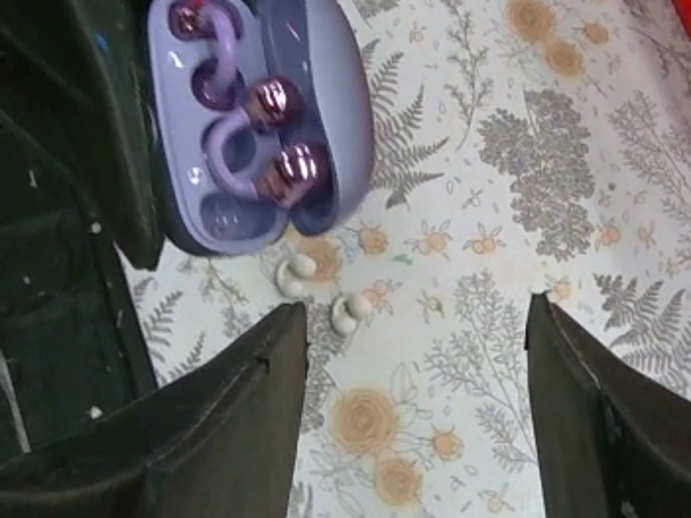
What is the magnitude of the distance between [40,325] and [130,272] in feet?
0.19

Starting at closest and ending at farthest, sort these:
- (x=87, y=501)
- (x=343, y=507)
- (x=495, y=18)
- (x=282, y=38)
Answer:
1. (x=87, y=501)
2. (x=282, y=38)
3. (x=343, y=507)
4. (x=495, y=18)

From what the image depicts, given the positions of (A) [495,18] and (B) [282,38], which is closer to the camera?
(B) [282,38]

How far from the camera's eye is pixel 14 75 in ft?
0.67

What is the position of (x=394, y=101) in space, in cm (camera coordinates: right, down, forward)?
(3.6, -11.2, 54.5)

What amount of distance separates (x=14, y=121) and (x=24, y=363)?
0.30 m

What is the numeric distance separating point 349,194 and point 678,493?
0.377 ft

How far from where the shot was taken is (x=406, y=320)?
50.9 cm

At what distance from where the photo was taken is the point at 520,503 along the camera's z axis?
0.49 m

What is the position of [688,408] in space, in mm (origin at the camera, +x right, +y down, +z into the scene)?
(41, 18, 91)

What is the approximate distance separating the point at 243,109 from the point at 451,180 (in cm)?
37.1

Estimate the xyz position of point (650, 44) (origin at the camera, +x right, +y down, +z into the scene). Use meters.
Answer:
(0.244, -0.172, 0.589)

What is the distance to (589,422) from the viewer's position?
9.2 cm

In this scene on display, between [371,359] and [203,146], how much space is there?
33.8cm

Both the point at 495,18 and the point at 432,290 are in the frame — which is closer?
the point at 432,290

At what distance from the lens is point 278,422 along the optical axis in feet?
0.41

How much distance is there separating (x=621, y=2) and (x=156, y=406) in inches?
23.57

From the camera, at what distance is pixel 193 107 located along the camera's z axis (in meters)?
0.18

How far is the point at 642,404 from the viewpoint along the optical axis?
9.1cm

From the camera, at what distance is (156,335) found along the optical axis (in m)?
0.48

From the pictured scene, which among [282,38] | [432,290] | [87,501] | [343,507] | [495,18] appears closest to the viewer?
[87,501]

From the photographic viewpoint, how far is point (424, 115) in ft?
1.79

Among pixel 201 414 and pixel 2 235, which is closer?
pixel 201 414
